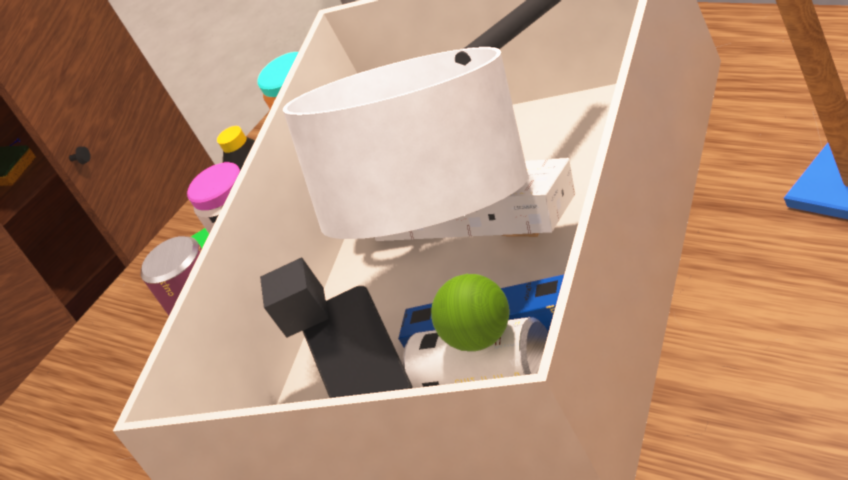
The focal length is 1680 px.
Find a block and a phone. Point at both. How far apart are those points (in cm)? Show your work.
Block: pixel (294, 297), depth ≈ 151.8 cm
Phone: pixel (355, 348), depth ≈ 151.3 cm
Gap across the image ≈ 7.2 cm
Depth gap = 151.8 - 151.3 = 0.5 cm
Total distance = √(gap across the image² + depth gap²) = √(7.2² + 0.5²) = 7.2 cm
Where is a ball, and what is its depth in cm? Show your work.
Location: (470, 312)
Edges: (443, 340), (497, 285)
Size in the image = √((497 - 443)² + (340 - 285)²) = 77 px
Real size ≈ 6.5 cm
Distance from the camera = focal length · real size / size in the image = 1680 · 6.5 / 77 = 141.8 cm
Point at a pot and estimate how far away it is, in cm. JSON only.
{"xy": [414, 138], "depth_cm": 140.8}
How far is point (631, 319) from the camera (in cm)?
140.3
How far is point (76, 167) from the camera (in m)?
2.56
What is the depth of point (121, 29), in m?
2.76
